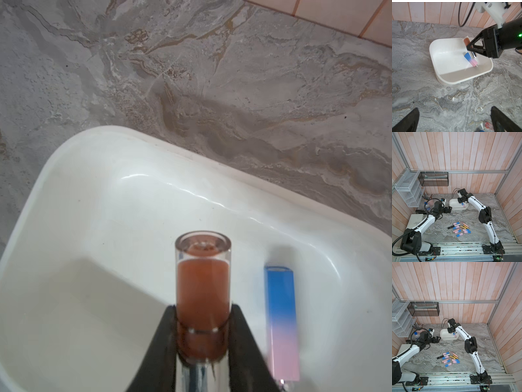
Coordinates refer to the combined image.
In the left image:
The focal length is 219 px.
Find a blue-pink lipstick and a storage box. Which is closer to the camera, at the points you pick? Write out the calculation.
Blue-pink lipstick: at (281, 312), depth ≈ 16.1 cm
Storage box: at (79, 306), depth ≈ 19.3 cm
Compare the depths: 16.1 < 19.3
Closer to the camera: blue-pink lipstick
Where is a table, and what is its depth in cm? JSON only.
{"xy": [276, 101], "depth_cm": 20.5}
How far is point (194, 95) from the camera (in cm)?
21.6
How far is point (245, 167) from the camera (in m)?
0.201
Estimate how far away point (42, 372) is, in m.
0.142
